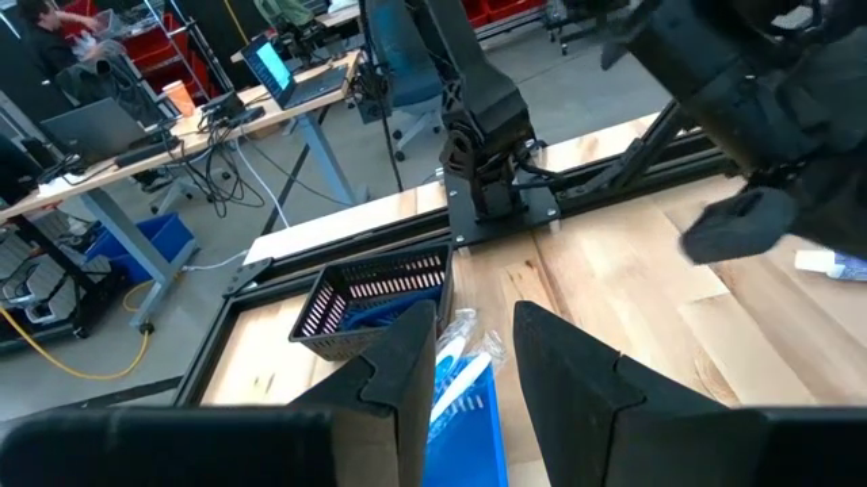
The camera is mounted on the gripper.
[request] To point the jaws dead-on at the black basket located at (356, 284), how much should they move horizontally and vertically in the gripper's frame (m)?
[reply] left by 0.104m, down by 0.158m
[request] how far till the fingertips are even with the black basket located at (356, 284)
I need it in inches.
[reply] about 14.3in
